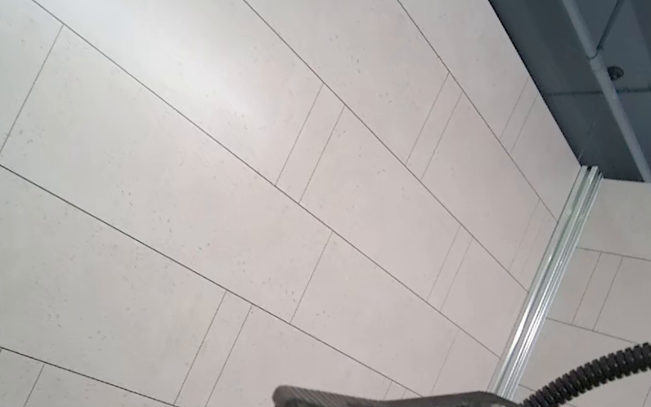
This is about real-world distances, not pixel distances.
The vector from pixel (104, 395) to pixel (52, 315) has a length of 8.9 centimetres.
In camera coordinates, pixel (94, 11) has a depth of 51.4 centimetres.
Straight-line distance, pixel (14, 330) to pixel (356, 359): 40.5 centimetres.
Between pixel (356, 359) and pixel (63, 221), the one more in the foreground is pixel (63, 221).
The distance between the lens and pixel (14, 330) is 47.5 centimetres.
Measured from the camera, pixel (104, 395) is 52.0 centimetres away.
From the viewpoint of this photo, pixel (100, 364) is 51.7 centimetres away.
